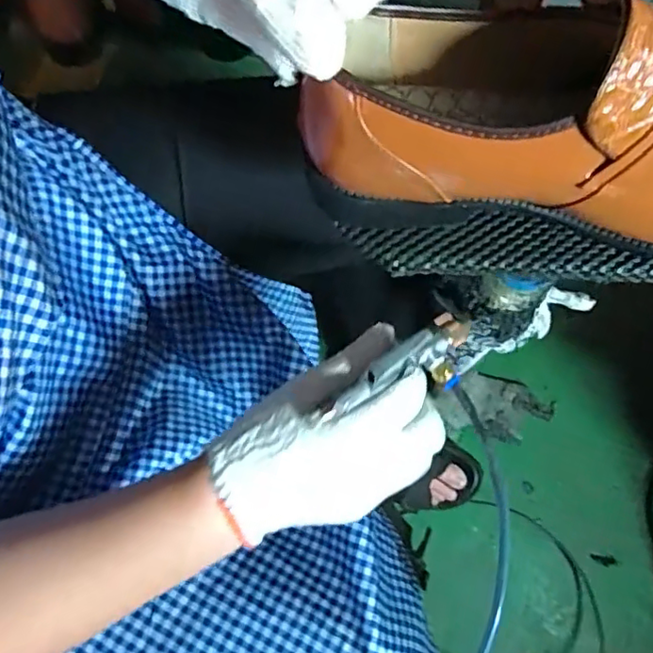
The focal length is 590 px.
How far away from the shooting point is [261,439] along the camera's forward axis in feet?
1.077

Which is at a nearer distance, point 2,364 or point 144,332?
point 2,364

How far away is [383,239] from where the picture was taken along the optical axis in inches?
12.08

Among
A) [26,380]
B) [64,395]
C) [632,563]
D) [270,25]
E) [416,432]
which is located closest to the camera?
[270,25]

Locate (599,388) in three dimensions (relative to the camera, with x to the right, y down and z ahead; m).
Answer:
(0.446, 0.103, 0.933)

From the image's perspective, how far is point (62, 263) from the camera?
44.3 centimetres

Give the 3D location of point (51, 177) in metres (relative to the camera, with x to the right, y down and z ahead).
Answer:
(-0.200, -0.107, 0.458)

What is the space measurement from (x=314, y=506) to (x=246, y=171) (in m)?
0.287

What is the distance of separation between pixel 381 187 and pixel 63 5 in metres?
0.620

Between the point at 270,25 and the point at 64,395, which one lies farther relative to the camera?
the point at 64,395

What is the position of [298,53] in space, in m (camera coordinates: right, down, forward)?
(-0.009, -0.093, 0.212)

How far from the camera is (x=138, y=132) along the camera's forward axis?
1.689 ft

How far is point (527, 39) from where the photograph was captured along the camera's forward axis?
0.264 metres

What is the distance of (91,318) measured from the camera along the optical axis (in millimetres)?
449

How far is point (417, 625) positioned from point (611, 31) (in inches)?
16.99

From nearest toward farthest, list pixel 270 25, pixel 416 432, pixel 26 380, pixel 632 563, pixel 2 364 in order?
pixel 270 25 < pixel 2 364 < pixel 416 432 < pixel 26 380 < pixel 632 563

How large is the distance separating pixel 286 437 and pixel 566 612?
74.3 cm

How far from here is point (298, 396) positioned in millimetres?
339

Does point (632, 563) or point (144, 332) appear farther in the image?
point (632, 563)

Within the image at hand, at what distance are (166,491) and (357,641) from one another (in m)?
0.193

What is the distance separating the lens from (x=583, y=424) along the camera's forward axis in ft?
3.000

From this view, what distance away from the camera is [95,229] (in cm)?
46.5

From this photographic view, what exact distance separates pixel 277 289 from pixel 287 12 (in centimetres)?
37.5
